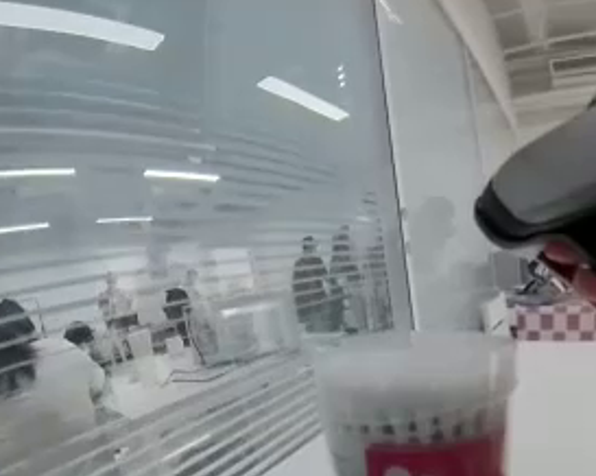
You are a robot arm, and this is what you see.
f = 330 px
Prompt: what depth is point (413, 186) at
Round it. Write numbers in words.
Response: thirty-seven inches

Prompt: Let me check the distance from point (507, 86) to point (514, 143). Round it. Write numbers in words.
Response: twenty-six inches

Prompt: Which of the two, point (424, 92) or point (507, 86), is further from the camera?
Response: point (507, 86)

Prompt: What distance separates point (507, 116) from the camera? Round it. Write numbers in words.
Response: one hundred eleven inches

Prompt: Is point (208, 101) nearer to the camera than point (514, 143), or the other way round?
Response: point (208, 101)

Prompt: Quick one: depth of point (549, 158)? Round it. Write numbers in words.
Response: three inches

